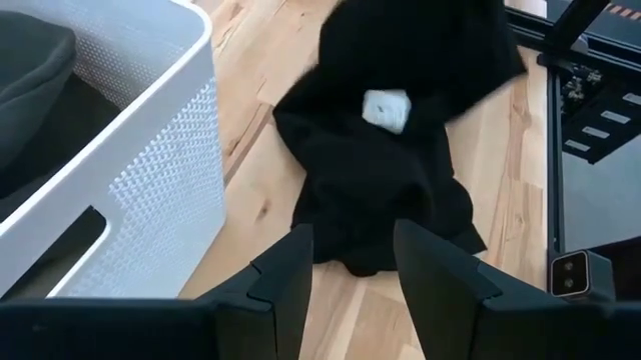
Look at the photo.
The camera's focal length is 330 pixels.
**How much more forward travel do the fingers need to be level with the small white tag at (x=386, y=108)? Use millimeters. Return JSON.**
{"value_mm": 283}

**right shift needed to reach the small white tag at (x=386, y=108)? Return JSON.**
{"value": true}

